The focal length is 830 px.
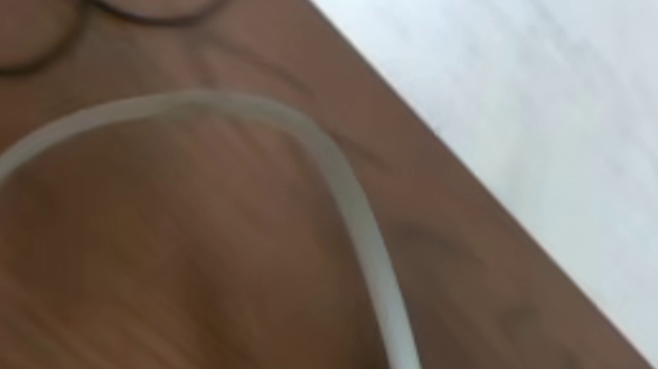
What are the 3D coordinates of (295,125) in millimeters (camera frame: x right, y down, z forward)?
(-19, -37, 548)

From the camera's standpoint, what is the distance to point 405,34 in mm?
610

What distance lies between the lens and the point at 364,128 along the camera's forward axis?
2.029 ft

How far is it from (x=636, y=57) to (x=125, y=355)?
378 mm

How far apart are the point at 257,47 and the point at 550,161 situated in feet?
0.806

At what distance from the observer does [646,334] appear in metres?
0.769

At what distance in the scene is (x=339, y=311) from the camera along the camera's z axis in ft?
1.803

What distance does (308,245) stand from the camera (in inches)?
21.63

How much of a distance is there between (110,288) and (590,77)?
0.352 meters

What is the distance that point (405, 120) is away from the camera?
2.131 ft

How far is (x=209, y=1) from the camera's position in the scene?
1.821 ft

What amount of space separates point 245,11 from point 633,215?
34.5 centimetres

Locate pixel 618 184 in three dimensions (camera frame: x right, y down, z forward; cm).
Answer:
(23.2, -0.1, 64.1)

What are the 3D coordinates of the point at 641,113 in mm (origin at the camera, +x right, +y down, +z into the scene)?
(228, -52, 584)

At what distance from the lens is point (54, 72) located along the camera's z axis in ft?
1.538

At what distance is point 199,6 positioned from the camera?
54.8 cm

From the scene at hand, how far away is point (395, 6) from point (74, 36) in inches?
8.71
